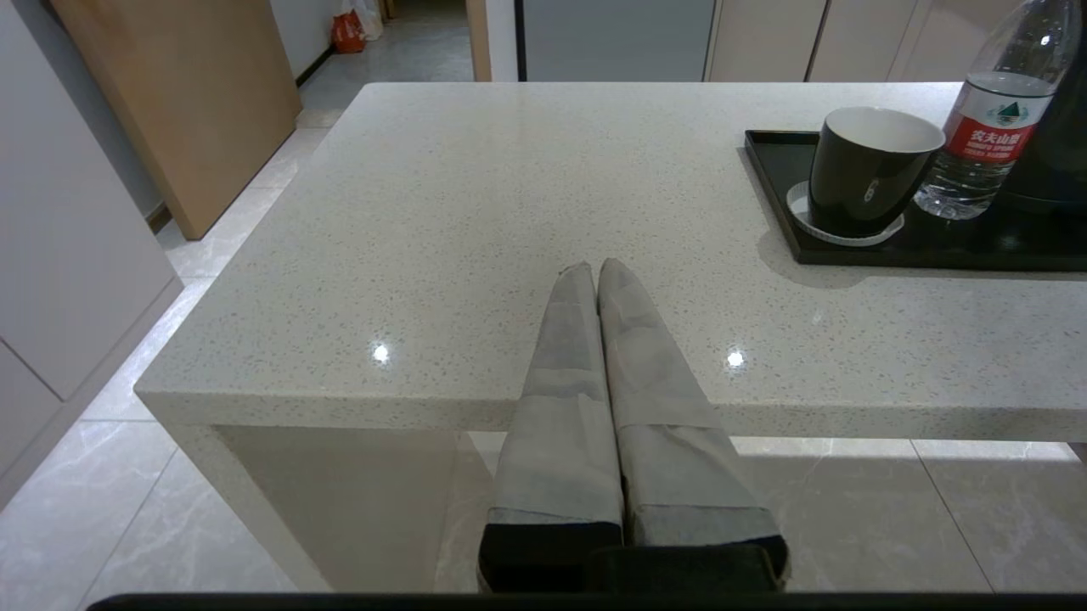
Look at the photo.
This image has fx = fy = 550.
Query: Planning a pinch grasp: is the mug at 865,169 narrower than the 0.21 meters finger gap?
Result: Yes.
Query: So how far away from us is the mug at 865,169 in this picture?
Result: Depth: 439 millimeters.
